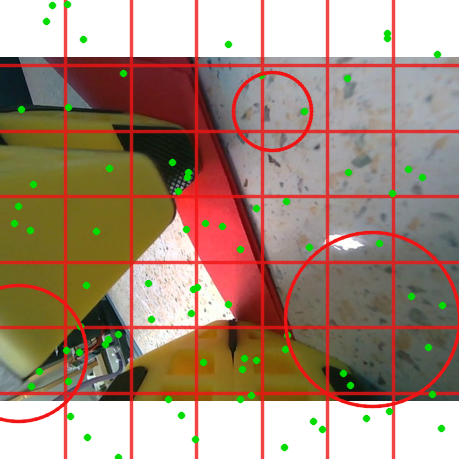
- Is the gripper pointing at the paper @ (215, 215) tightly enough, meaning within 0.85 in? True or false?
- False
